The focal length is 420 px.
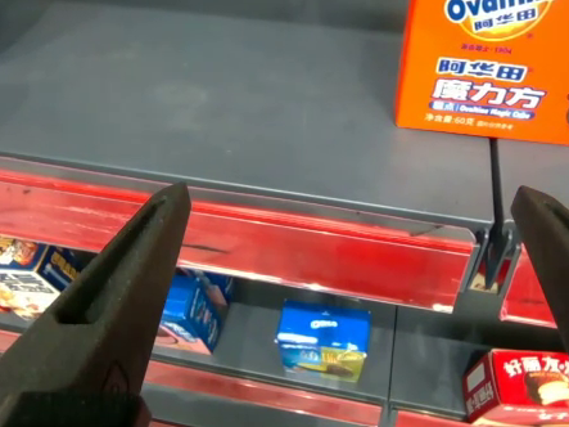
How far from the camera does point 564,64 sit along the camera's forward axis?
0.170 m

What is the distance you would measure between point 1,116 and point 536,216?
0.893 feet

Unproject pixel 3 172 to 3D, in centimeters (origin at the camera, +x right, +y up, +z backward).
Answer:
(-14.0, 2.0, -22.4)

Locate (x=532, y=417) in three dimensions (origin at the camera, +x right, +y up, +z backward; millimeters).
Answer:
(269, -222, -433)

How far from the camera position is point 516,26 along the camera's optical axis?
16.2 cm

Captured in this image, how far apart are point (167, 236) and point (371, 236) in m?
0.108

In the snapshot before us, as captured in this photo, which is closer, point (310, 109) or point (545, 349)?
point (310, 109)

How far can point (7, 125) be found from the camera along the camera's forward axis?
0.245 metres

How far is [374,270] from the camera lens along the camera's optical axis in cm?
20.6

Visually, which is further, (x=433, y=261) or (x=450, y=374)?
(x=450, y=374)

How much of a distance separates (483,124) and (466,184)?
0.035 metres

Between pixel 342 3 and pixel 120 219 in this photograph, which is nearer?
pixel 120 219

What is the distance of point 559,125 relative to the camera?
0.638 ft

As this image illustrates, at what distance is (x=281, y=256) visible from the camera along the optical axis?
0.215 metres

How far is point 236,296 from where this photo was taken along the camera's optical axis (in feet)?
2.062

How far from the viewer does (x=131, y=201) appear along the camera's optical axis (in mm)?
213

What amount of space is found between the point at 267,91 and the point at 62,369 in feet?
0.657
